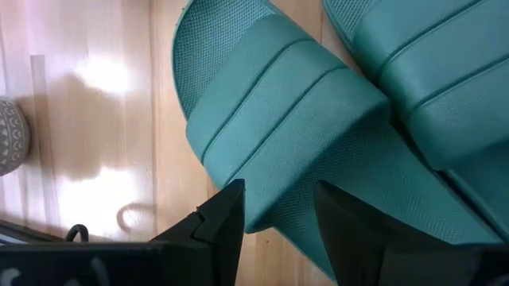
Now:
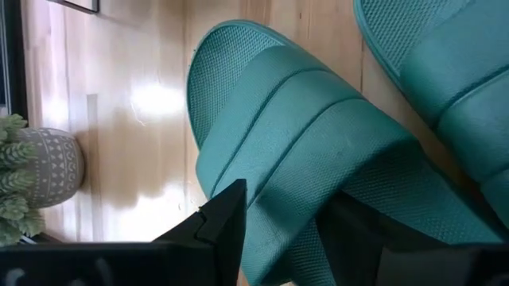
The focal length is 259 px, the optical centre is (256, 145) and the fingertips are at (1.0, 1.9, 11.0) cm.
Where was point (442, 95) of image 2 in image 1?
[383, 54]
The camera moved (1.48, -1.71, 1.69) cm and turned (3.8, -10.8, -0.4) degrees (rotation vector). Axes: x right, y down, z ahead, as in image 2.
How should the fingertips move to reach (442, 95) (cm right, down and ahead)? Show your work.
In image 1: (383, 54)
Lens distortion: small
Without the rotation = (383, 54) rotated by (-3.8, 10.8, 0.4) degrees = (447, 64)
Disparity in y = 64 − 95 = -31 px
Pixels from centre = 64 − 145 = -81 px
Depth = (focal length × move down − pixels from centre × move ahead) ÷ disparity = (259 × (-1.71) − (-81) × 1.69) ÷ (-31) = (-442.89 − (-136.89)) ÷ (-31) = -306 ÷ (-31) = 9.9 cm
Right of the camera = (x − centre x) × depth ÷ focal length = (442 − 256) × 9.9 ÷ 259 = 7.1 cm
Down from the camera = (y − centre y) × depth ÷ focal length = (95 − 145) × 9.9 ÷ 259 = -1.9 cm
Offset = (right, down, depth) − fingertips = (7.1, -1.9, 9.9) − (1.0, 1.9, 11.0) = (6.1, -3.8, -1.1) cm
Is that point where the fingertips would close? no
